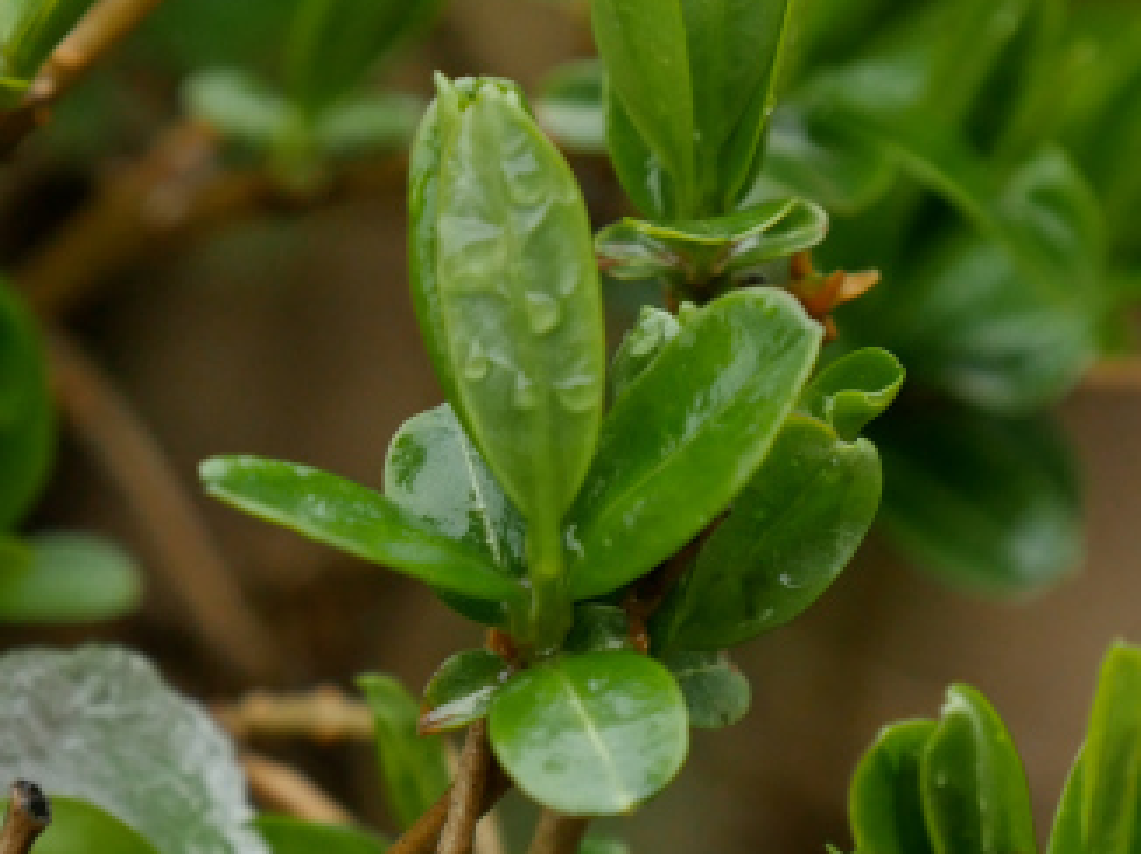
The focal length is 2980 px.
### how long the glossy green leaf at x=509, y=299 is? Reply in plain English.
Based on the photo, the length of the glossy green leaf at x=509, y=299 is estimated at 20 millimeters.

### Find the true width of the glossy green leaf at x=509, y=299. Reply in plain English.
The breadth of the glossy green leaf at x=509, y=299 is about 7 millimeters.

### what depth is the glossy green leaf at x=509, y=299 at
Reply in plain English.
The distance between the lens and the glossy green leaf at x=509, y=299 is 122 millimeters.

